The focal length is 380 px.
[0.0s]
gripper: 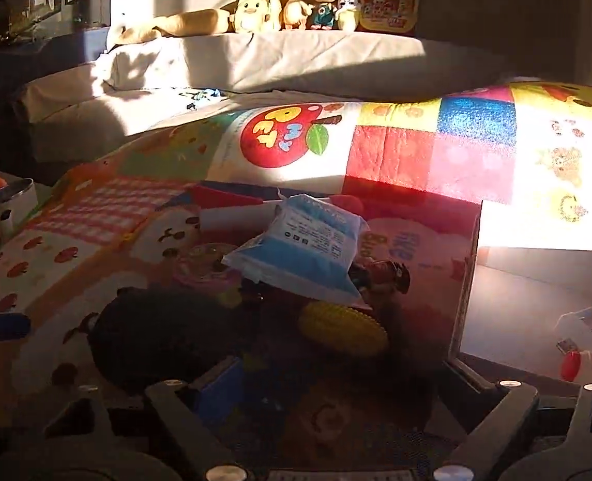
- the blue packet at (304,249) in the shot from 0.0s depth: 25.4 centimeters
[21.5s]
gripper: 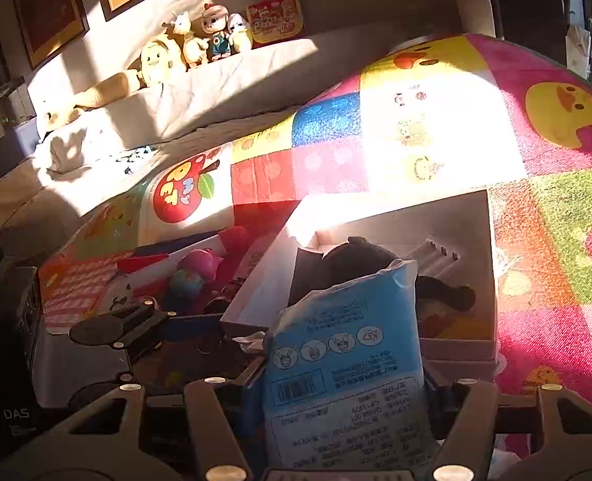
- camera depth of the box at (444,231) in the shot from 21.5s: 36.4 centimeters
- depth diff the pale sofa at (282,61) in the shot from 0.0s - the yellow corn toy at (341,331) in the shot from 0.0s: 129.9 centimeters
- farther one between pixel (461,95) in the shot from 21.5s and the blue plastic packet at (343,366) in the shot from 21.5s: pixel (461,95) in the shot from 21.5s
